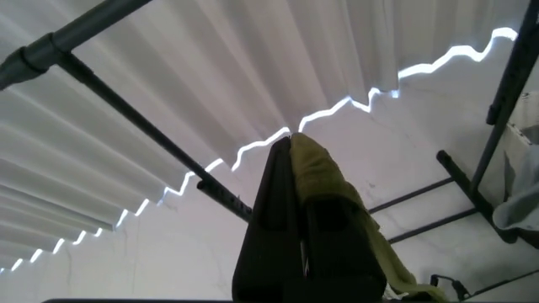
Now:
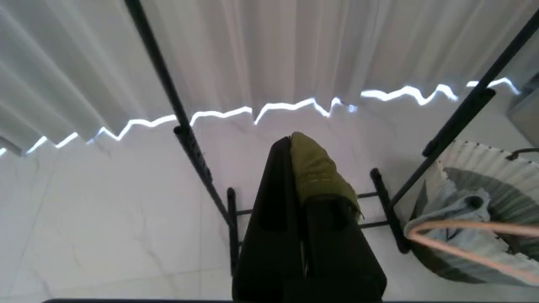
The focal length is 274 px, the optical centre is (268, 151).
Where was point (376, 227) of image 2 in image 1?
[465, 217]
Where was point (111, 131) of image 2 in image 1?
[173, 189]
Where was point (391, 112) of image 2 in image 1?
[442, 83]
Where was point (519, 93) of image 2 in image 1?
out of view
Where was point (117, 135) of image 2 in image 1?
[179, 191]
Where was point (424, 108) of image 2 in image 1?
[484, 64]
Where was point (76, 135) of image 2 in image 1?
[147, 201]
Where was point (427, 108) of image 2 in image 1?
[487, 62]
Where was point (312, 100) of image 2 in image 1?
[348, 98]
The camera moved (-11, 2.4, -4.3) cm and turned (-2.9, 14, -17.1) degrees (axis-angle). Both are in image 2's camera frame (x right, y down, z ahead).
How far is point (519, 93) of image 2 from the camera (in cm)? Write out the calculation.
In image 1: out of view, so can't triangulate
Estimated depth: about 161.1 cm
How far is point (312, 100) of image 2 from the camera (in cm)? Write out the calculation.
In image 1: (348, 98)
Lens distortion: small
Corrected for the turn = (348, 98) rotated by (2.9, -14, 17.1) degrees = (294, 102)
Shift in x = 294 - 312 = -18 px
Pixels from centre = 294 - 268 = 26 px
Depth = (focal length * move right - pixels from centre * move ahead) / shift = (274 * (-11) - 26 * (-4.3)) / (-18) = (-3014 - (-111.8)) / (-18) = -2902.2 / (-18) = 161.2 cm
